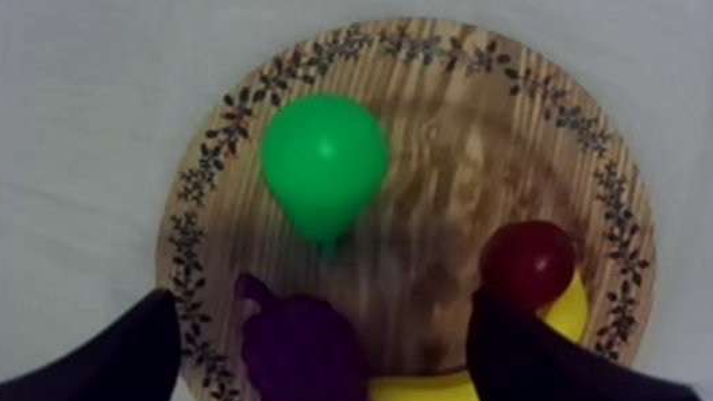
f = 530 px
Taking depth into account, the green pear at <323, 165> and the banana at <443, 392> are 15.6 centimeters apart.
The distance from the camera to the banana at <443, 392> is 30.0 centimeters.
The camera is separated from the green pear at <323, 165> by 27.4 centimeters.
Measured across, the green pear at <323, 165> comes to 7.1 centimeters.
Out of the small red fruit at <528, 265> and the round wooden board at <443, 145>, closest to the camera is the small red fruit.
